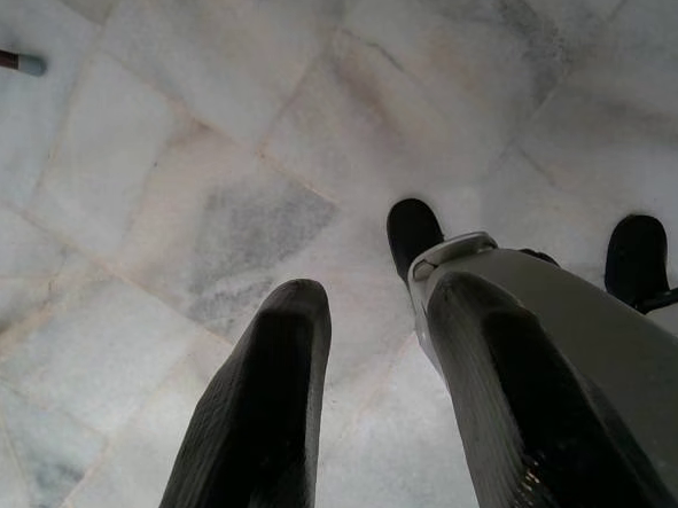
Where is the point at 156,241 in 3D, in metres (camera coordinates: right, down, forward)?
(-0.262, -0.018, 0.674)

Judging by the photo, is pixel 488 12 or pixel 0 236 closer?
pixel 488 12

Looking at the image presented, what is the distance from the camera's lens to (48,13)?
2.153 ft

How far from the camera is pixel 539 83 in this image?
23.92 inches

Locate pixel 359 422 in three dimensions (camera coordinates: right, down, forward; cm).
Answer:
(3.0, 24.3, 66.7)

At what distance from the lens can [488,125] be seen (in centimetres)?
61.7

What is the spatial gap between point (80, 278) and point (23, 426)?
0.833 ft

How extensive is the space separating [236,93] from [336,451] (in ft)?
1.726

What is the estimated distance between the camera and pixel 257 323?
0.248ft

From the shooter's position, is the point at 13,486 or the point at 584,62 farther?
the point at 13,486

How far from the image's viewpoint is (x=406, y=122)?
24.63 inches

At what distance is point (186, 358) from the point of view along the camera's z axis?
0.685 metres

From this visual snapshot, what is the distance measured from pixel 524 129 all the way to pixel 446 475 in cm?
49.6

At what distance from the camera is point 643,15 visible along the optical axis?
0.592 m

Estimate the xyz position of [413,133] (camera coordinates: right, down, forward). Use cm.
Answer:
(10.0, -16.1, 62.6)

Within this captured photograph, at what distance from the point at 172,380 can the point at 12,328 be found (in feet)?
0.853

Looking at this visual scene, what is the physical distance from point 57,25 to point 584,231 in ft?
2.546

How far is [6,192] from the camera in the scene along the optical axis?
690 mm

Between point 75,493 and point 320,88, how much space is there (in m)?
0.713

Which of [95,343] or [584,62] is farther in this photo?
[95,343]

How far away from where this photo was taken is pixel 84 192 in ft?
2.223
